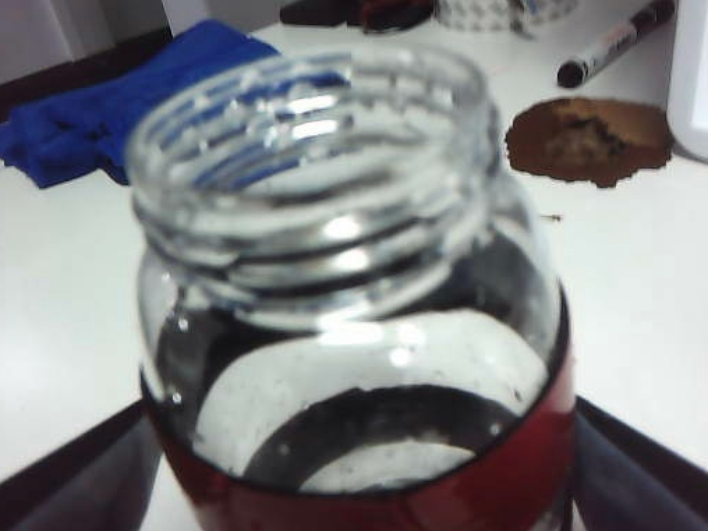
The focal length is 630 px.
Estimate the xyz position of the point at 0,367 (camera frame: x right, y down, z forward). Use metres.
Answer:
(-0.142, 0.041, 0.257)

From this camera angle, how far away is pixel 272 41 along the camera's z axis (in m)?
0.57

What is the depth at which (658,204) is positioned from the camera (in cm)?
27.4

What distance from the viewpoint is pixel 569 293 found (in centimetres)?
23.8

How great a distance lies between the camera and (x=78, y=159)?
0.39m

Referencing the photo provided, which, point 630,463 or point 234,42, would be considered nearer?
point 630,463

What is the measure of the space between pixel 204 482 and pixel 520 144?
0.29 metres

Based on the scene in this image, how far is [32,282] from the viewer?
0.996ft

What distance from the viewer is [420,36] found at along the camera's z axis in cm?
51.9

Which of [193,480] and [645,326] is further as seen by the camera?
[645,326]

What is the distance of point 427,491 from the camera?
0.08 m

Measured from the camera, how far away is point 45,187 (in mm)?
387

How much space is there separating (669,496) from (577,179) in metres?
0.24

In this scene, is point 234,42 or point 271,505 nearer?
point 271,505

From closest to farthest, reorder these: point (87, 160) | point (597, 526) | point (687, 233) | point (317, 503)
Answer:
point (317, 503), point (597, 526), point (687, 233), point (87, 160)

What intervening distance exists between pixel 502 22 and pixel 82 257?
364 mm

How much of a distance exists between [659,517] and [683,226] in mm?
204

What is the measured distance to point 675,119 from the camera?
0.954ft

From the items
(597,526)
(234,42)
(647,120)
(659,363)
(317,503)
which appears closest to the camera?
(317,503)

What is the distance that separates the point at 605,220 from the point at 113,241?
0.23m

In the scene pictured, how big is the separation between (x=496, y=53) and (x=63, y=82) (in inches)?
141.11

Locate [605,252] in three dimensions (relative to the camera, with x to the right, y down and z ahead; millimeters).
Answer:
(100, -5, 253)

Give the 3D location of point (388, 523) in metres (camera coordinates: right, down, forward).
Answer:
(0.004, 0.032, 0.080)
